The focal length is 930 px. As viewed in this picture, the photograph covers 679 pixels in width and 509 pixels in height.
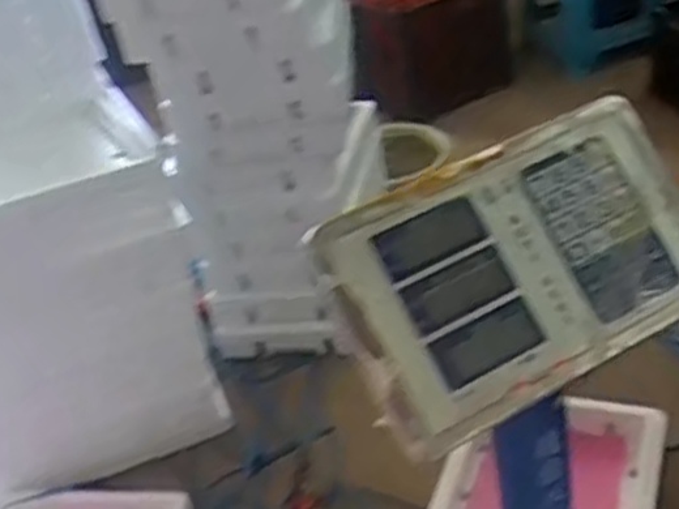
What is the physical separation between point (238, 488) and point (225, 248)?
1.186 feet

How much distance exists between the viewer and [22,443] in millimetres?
1326

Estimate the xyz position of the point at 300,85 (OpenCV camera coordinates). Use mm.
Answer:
(-52, -231, 1276)

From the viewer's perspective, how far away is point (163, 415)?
1.356 metres

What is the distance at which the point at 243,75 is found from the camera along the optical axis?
4.121 feet

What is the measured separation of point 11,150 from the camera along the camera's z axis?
1166 millimetres

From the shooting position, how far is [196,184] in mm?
1368

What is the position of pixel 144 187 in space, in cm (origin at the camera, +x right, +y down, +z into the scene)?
(-25.8, -8.9, 124.0)

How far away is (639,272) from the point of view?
57.0 cm

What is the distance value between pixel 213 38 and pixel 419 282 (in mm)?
779

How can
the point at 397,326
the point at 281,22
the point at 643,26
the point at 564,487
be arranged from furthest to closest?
the point at 643,26 → the point at 281,22 → the point at 564,487 → the point at 397,326

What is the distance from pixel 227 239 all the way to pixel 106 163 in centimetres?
34.5

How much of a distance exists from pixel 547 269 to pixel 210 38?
2.583ft

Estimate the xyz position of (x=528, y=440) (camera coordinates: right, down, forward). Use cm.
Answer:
(13.0, 12.8, 63.9)

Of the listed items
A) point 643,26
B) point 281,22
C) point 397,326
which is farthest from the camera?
point 643,26

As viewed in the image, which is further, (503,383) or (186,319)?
(186,319)

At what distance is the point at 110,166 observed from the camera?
43.10 inches

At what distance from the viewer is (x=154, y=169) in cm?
123.8

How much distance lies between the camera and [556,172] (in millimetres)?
582

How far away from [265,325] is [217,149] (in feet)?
1.067

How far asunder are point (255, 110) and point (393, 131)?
2.246ft

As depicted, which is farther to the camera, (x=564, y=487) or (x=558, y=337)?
(x=564, y=487)

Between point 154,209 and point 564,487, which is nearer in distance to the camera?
point 564,487
